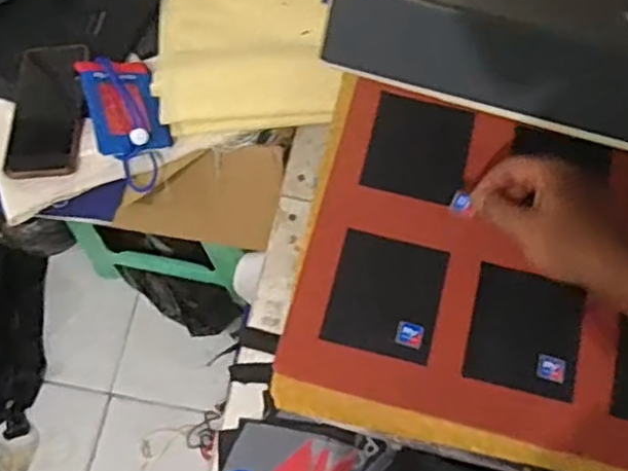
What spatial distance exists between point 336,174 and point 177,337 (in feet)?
2.579

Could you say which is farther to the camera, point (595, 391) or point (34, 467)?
point (34, 467)

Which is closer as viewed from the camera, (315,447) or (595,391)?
(595,391)

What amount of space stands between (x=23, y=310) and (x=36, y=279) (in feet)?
0.211

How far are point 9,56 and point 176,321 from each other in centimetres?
61.3

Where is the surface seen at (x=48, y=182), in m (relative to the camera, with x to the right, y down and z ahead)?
(-0.282, -0.057, 0.729)

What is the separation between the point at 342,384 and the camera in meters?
0.541

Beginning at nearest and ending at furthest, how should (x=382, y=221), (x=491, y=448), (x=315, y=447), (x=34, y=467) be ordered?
(x=491, y=448) < (x=382, y=221) < (x=315, y=447) < (x=34, y=467)

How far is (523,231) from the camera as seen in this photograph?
45.8cm

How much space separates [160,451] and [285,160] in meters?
0.742

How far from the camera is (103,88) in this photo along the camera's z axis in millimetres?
727

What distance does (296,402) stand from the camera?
0.537 metres

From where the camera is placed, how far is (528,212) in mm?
458

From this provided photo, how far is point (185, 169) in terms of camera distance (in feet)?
2.451

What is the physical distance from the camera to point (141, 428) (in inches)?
49.82

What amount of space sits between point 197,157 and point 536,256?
416 millimetres

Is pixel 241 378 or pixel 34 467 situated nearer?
pixel 241 378

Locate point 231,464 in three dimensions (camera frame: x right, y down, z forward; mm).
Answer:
(-79, 220, 654)

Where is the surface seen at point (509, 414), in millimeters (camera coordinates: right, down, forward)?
(155, 143, 531)

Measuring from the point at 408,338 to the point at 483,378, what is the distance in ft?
0.222

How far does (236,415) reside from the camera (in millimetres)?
672

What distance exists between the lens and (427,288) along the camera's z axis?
0.560 metres

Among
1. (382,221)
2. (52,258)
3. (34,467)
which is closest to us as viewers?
(382,221)
